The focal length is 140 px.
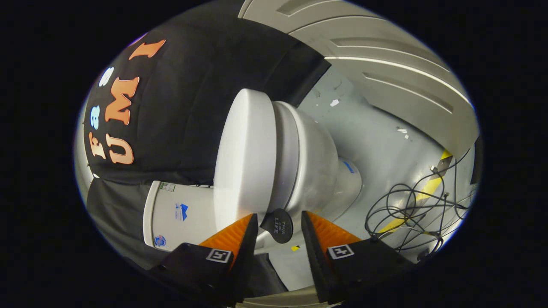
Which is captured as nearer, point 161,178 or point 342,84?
point 342,84

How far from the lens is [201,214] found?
425 mm

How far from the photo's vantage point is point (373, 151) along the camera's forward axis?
1.433 feet

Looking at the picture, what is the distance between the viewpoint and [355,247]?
6.2 centimetres

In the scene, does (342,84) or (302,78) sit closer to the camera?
(342,84)

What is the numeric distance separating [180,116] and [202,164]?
1.706ft

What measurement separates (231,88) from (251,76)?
141 mm

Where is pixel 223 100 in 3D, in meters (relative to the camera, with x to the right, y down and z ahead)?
(-0.325, -0.410, 0.729)

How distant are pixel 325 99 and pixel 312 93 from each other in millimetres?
116

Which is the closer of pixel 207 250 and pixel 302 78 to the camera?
pixel 207 250

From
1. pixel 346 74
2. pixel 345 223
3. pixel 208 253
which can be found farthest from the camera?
pixel 345 223

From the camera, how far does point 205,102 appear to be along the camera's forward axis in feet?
2.257

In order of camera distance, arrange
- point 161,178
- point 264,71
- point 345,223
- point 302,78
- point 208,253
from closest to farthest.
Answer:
1. point 208,253
2. point 345,223
3. point 264,71
4. point 302,78
5. point 161,178

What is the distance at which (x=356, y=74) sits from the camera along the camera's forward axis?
0.810 ft

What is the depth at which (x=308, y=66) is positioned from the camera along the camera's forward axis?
0.708m

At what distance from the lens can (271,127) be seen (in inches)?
6.09

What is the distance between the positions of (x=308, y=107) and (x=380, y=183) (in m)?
0.580

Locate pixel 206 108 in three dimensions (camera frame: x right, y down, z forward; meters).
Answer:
(-0.437, -0.359, 0.723)

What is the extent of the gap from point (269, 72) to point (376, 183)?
33.40 inches

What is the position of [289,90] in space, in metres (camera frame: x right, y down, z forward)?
(0.079, -0.526, 0.827)

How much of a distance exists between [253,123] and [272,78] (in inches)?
30.56

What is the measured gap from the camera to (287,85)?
793 millimetres

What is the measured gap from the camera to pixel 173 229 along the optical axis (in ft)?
1.040
